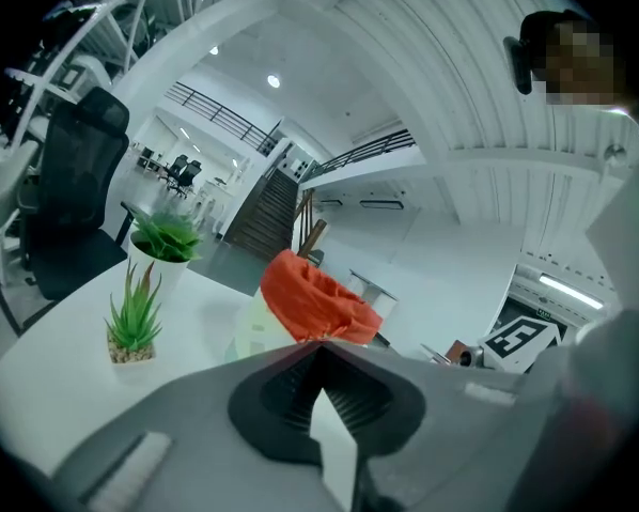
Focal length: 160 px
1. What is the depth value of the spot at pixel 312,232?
297cm.
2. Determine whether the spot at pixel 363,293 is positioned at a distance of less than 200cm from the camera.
Nope.
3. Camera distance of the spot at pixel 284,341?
15cm.
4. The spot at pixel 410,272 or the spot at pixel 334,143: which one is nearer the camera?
The spot at pixel 410,272.
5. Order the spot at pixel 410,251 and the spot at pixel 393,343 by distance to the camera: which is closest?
The spot at pixel 393,343.
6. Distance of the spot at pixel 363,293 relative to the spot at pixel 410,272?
88cm.
